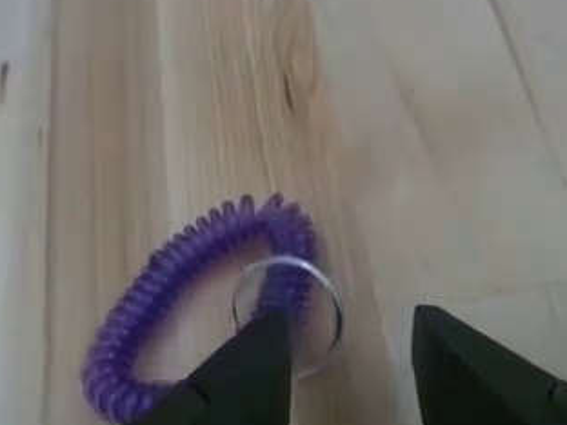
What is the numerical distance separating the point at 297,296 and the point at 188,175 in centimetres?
4.6

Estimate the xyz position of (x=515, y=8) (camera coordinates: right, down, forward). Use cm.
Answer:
(5.8, -5.1, 14.8)

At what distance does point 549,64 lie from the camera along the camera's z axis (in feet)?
0.454

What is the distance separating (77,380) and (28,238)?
0.043m

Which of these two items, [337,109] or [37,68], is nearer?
[337,109]

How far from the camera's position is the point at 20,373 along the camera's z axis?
0.456ft

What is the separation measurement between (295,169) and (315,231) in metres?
0.018

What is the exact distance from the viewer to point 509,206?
126 millimetres

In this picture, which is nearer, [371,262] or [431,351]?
[431,351]

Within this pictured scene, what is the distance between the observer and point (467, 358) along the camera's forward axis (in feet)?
0.264

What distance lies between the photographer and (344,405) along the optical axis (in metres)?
0.117

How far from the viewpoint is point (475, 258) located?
12.3cm

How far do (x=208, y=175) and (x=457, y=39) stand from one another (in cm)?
7.1

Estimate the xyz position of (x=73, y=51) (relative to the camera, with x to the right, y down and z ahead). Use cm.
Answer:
(-6.4, -4.9, 18.2)

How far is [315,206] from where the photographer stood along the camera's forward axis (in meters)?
0.138

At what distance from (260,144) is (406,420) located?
7.4 cm

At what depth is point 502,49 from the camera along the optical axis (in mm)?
143

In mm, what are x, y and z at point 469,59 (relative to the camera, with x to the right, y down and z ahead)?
(46, -38, 145)

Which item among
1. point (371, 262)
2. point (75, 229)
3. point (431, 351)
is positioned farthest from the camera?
point (75, 229)

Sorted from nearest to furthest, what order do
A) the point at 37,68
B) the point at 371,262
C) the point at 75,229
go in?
1. the point at 371,262
2. the point at 75,229
3. the point at 37,68

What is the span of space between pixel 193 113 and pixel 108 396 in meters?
0.075

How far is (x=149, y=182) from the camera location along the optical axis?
153 millimetres
